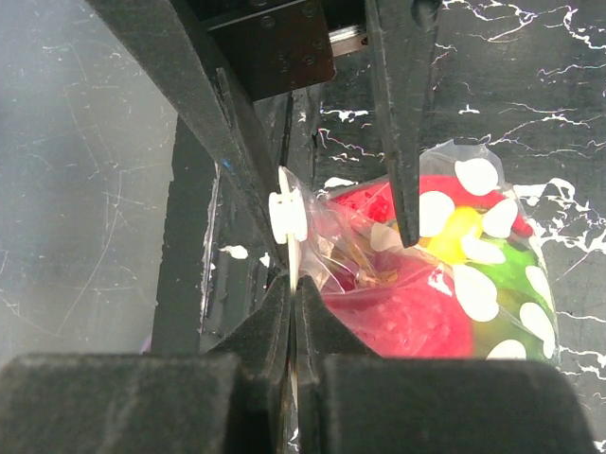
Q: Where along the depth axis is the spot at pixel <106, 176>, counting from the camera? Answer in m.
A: 0.450
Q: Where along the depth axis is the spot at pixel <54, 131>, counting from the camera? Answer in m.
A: 0.476
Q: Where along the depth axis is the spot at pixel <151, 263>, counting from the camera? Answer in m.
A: 0.425
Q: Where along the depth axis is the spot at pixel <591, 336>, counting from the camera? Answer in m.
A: 0.315
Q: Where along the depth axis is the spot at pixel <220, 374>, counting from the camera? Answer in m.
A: 0.035
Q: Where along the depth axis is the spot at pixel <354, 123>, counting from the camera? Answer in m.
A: 0.379
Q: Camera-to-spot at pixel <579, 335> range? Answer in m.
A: 0.317
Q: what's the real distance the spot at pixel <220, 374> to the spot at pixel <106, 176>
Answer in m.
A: 0.470
